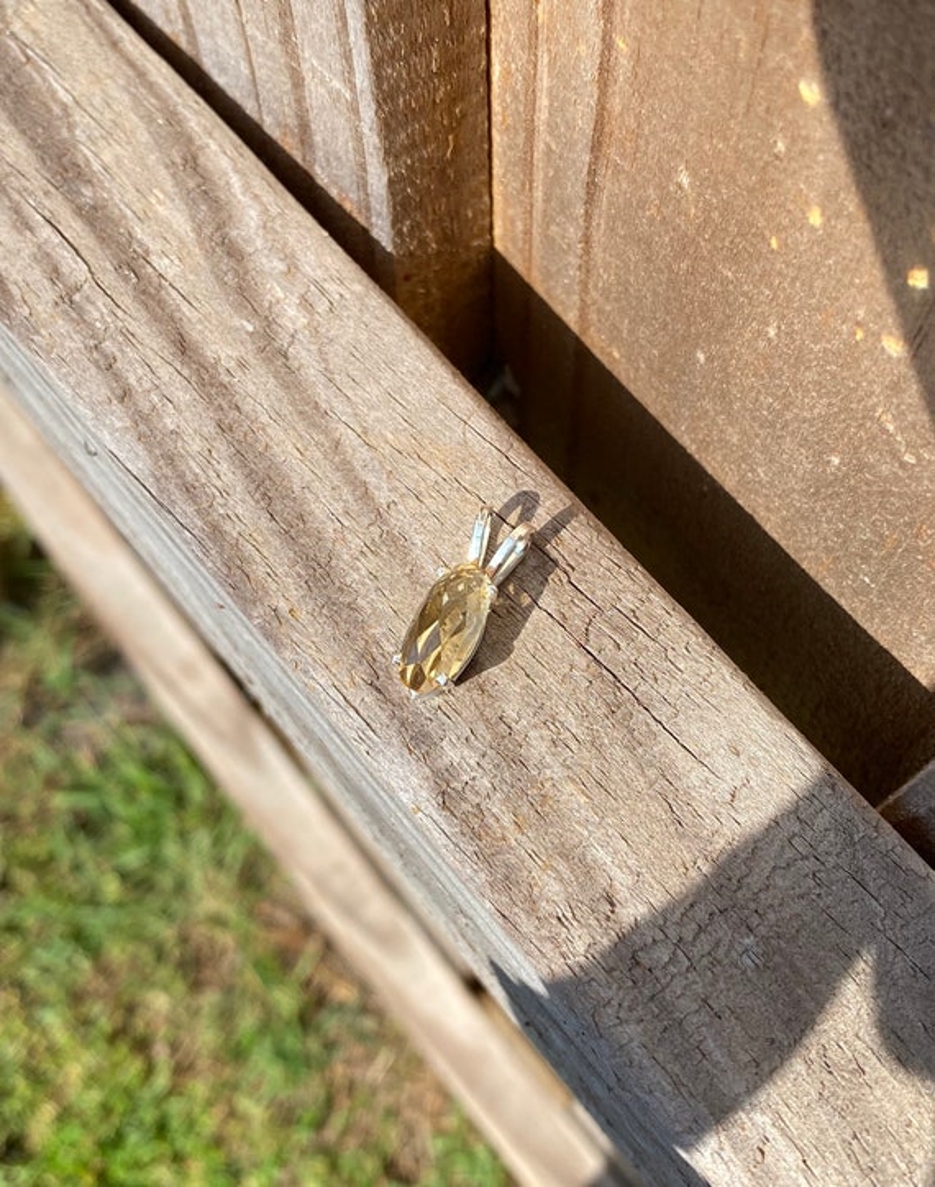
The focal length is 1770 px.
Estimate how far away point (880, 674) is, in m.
0.195
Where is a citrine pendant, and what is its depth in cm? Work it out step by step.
Position in the image: (456, 612)
Endpoints: (409, 692), (522, 523)
Size in the image = sqrt((522 - 409)^2 + (692 - 523)^2) = 203 px
Actual size: about 2.1 cm
Distance from the camera = focal length * actual size / size in the image = 1770 * 2.1 / 203 = 18.3 cm
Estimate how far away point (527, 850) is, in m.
0.177
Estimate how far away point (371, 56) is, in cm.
18.5
